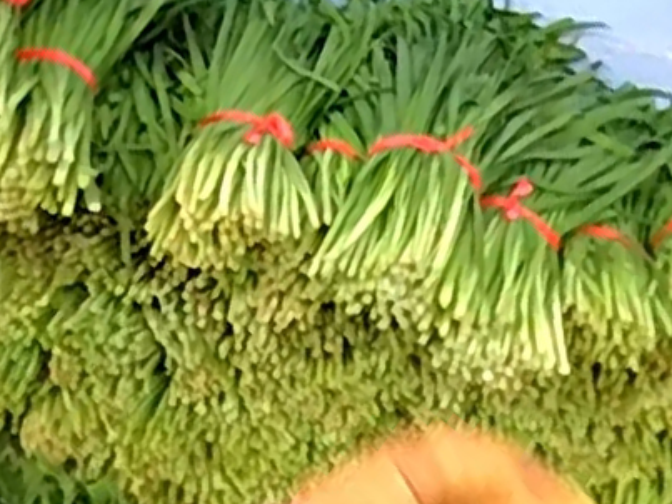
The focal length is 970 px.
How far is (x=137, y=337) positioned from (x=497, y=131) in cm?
35.1

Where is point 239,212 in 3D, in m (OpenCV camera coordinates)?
(-0.070, -0.028, 0.698)

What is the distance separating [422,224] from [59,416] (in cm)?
39.9

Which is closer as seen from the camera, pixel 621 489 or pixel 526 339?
pixel 526 339

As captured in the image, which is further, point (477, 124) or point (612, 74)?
point (612, 74)

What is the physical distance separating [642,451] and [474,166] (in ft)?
1.074

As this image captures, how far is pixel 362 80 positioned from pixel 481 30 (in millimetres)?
145

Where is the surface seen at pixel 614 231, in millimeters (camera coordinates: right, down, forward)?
(233, -18, 833)

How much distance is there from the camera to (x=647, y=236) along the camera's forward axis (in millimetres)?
872

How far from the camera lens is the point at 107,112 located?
767 mm

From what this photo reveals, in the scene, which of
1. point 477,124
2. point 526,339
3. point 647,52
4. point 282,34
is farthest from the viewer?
point 647,52

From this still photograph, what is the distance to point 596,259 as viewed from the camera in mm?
804

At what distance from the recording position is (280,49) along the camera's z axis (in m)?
0.862

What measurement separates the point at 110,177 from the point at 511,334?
1.084 feet

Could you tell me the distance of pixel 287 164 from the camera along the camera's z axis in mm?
750

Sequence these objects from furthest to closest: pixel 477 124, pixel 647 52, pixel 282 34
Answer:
pixel 647 52 → pixel 282 34 → pixel 477 124

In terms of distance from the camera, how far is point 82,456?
86.9 cm

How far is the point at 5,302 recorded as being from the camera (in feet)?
2.770

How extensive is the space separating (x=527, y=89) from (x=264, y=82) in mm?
245

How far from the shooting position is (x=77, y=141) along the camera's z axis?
0.698m

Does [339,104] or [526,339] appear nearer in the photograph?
[526,339]

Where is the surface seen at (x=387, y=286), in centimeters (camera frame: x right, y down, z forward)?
(3.6, 2.4, 68.3)

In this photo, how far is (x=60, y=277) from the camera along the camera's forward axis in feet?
2.776
